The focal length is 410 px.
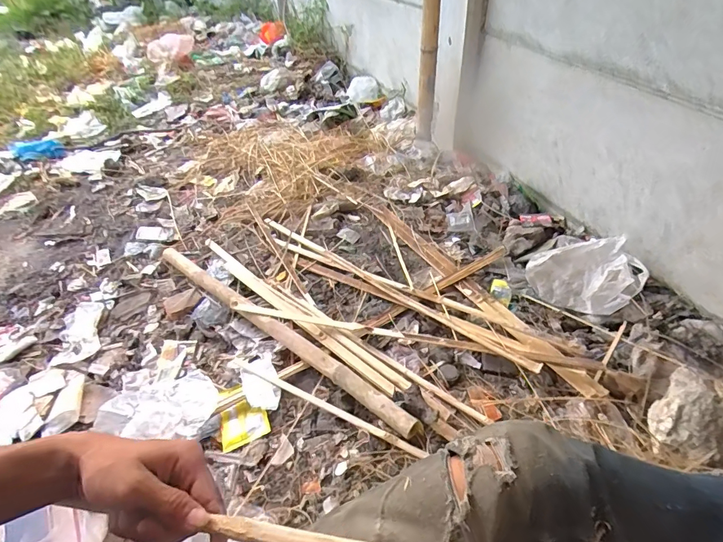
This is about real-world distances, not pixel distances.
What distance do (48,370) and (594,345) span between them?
1.295 metres

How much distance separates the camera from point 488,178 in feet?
4.713

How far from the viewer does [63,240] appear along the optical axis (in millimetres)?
1310

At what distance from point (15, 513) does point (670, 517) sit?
26.55 inches

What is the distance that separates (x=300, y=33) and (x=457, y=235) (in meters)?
1.777

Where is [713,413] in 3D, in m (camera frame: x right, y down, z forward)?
(0.594, 0.242, 0.698)

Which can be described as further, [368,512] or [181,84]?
[181,84]

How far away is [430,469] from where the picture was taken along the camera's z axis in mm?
483

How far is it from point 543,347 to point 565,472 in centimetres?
47.4

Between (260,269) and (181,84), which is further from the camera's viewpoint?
(181,84)

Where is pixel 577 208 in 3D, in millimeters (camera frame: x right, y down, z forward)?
(606, -175, 1161)

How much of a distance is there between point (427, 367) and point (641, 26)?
0.852 metres

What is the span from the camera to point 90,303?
1.142m

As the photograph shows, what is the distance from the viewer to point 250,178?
155.8 cm

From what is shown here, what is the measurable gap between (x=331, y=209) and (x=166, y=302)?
56.4 cm

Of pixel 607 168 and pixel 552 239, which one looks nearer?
pixel 607 168

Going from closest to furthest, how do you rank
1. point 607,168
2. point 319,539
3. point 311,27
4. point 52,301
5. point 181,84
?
1. point 319,539
2. point 607,168
3. point 52,301
4. point 181,84
5. point 311,27

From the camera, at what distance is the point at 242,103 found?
1992 mm

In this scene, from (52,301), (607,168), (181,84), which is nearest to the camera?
(607,168)

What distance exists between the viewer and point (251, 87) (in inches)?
81.90

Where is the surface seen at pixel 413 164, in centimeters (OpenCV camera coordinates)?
(20.0, -41.5, 160.4)

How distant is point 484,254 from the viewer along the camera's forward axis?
3.881 feet

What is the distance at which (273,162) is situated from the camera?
153.4 cm
